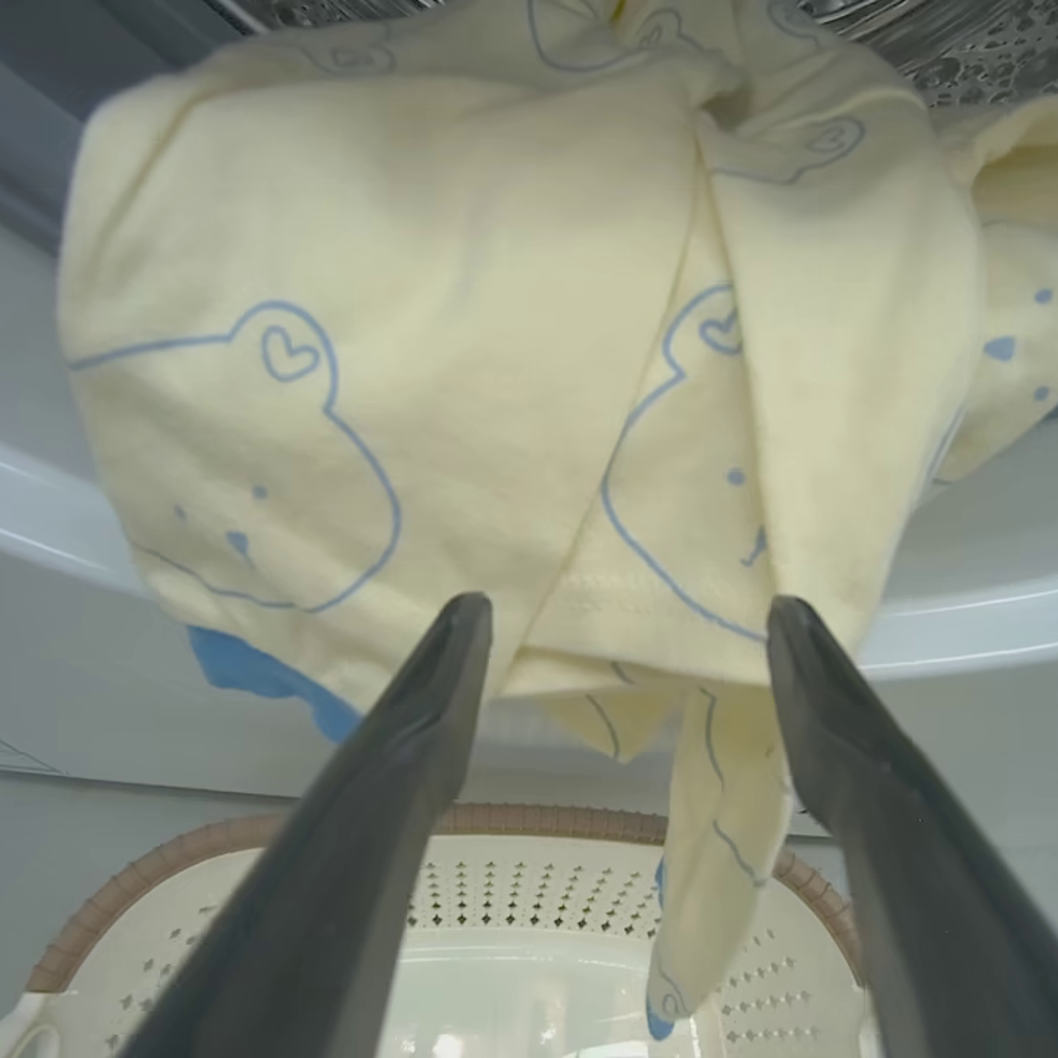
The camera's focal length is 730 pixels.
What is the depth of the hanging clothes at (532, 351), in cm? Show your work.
Actual span ≈ 15.0 cm
Opposite edges: (115, 97), (889, 568)
Span in the image = √((889 - 115)² + (568 - 97)²) = 906 px
Distance = focal length · actual span / span in the image = 730 · 15.0 / 906 = 12.1 cm
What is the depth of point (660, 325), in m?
0.13
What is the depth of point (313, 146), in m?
0.12
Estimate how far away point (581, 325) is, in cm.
12.8
